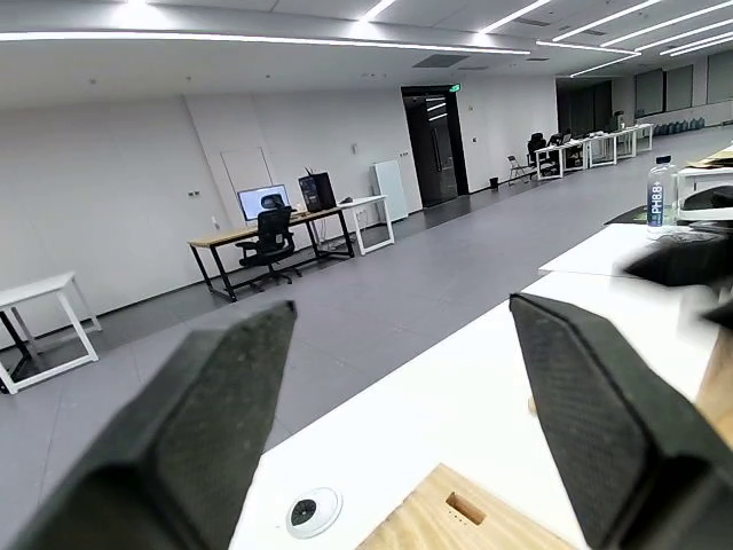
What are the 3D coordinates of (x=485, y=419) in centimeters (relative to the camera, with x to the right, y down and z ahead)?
(12.3, 14.5, 39.6)

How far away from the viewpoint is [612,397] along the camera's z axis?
0.056 m

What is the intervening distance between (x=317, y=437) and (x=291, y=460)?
1.54 inches

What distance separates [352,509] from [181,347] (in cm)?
31.3

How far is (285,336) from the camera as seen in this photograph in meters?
0.093

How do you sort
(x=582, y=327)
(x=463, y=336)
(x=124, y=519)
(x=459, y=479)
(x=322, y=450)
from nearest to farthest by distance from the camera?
(x=124, y=519)
(x=582, y=327)
(x=459, y=479)
(x=322, y=450)
(x=463, y=336)

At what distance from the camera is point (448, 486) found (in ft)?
0.881

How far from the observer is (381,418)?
1.404ft

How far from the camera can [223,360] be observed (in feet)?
0.216

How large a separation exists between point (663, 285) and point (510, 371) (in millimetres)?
276

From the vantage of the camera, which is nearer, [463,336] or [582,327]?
[582,327]

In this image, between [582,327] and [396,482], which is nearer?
[582,327]

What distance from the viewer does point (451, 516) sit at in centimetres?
23.9

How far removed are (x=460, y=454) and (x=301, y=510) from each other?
0.165m

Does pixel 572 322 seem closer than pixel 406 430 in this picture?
Yes

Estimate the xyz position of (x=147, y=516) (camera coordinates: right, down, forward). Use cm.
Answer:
(-3.2, 3.1, 4.8)

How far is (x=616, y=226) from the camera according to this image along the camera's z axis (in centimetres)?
93.4

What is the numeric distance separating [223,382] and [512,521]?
240mm

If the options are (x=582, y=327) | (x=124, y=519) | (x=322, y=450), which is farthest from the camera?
(x=322, y=450)

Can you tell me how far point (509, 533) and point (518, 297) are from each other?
19.9 centimetres

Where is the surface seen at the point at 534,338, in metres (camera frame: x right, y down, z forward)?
(0.039, 0.011, 0.085)

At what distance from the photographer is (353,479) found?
0.351 meters

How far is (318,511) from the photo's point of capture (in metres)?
0.323
